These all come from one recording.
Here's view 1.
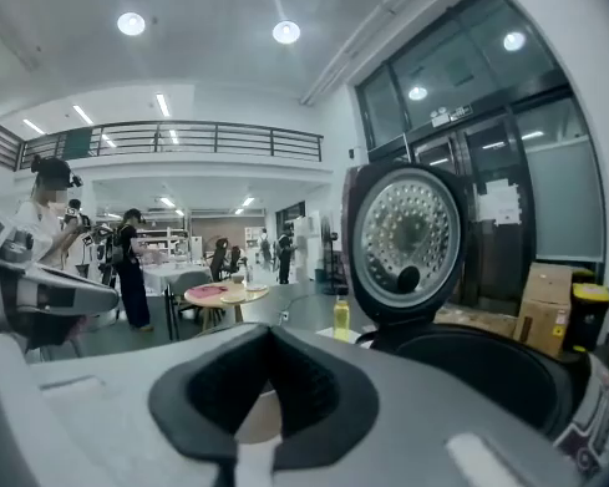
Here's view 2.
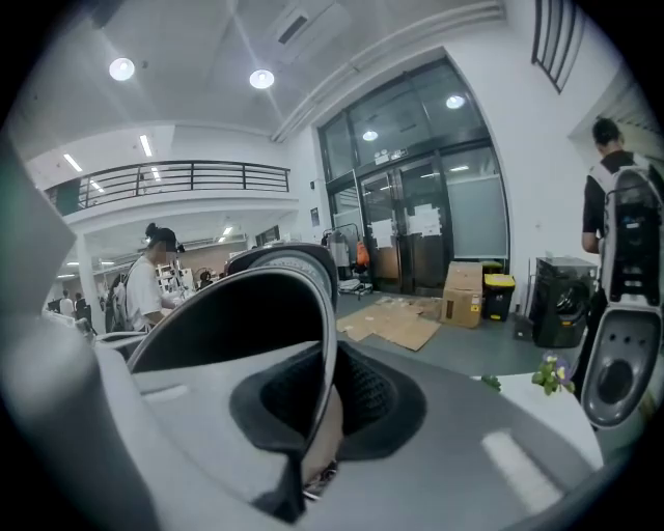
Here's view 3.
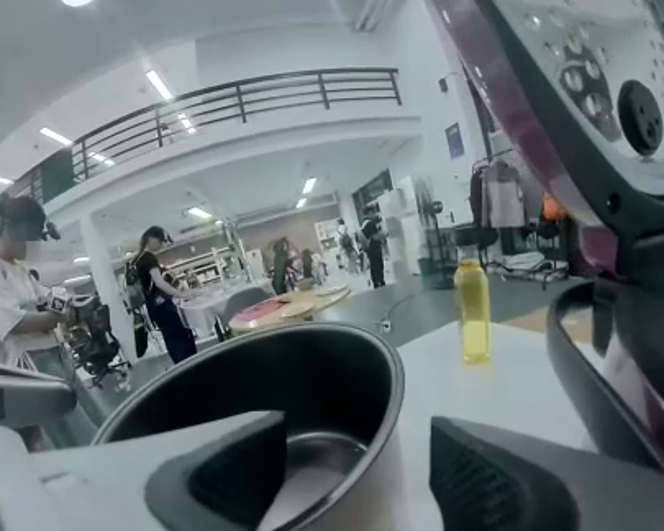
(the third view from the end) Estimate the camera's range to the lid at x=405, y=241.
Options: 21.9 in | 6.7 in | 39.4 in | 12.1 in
12.1 in
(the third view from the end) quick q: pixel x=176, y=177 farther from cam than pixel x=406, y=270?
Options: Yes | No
Yes
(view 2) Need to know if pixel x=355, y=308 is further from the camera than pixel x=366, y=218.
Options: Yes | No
No
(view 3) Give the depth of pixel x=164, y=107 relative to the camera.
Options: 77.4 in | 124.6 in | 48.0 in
124.6 in
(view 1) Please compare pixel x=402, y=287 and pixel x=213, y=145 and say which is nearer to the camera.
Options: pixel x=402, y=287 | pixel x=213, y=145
pixel x=402, y=287
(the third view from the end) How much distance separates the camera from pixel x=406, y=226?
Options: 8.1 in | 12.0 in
12.0 in
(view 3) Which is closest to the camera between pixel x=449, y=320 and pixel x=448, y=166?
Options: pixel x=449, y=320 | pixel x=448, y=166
pixel x=449, y=320
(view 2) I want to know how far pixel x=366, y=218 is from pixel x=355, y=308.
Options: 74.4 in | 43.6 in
74.4 in
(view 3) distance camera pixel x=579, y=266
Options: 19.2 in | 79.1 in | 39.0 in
79.1 in
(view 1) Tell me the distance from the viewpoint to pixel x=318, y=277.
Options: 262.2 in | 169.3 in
169.3 in
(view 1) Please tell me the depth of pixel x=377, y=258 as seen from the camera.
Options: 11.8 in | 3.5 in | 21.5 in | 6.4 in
11.8 in
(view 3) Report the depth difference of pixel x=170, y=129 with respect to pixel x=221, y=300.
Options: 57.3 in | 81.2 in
57.3 in
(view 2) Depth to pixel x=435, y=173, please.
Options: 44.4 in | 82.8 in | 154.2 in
82.8 in
